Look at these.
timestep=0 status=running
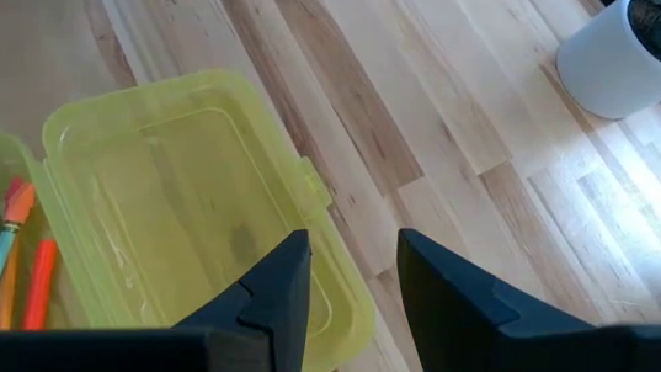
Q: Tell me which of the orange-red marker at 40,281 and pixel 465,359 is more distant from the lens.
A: The orange-red marker at 40,281.
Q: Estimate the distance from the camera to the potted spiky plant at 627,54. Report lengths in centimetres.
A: 34.2 centimeters.
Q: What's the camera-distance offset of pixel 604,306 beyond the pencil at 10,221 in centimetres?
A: 9.7 centimeters.
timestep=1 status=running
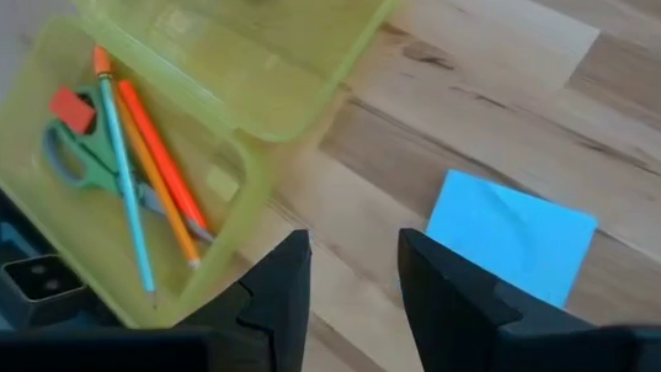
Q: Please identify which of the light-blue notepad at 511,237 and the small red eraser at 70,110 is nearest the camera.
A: The light-blue notepad.
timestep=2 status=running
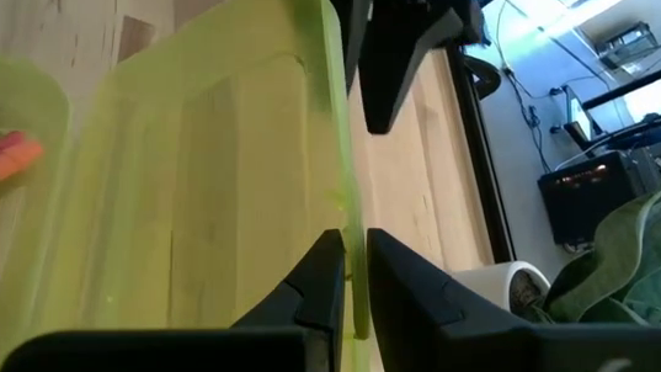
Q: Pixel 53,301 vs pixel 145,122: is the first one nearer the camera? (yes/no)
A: Yes.
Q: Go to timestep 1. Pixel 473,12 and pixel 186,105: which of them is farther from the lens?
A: Pixel 186,105.
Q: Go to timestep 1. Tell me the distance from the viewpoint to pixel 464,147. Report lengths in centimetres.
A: 22.6 centimeters.
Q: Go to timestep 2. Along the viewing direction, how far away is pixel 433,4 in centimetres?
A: 19.2 centimeters.
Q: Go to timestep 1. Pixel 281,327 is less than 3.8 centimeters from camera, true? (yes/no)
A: No.
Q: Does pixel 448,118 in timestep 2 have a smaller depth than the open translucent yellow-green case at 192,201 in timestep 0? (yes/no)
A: No.
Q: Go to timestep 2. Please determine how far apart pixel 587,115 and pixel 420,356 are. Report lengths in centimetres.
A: 455.9 centimeters.
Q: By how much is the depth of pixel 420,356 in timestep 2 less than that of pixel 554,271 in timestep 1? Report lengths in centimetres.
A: 14.2 centimeters.
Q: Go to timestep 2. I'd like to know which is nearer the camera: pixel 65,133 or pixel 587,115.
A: Pixel 65,133.
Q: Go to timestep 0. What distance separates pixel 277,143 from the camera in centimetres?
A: 30.6 centimeters.
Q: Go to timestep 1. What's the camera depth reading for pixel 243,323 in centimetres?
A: 5.9 centimeters.
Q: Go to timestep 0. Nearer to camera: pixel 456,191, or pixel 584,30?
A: Pixel 456,191.
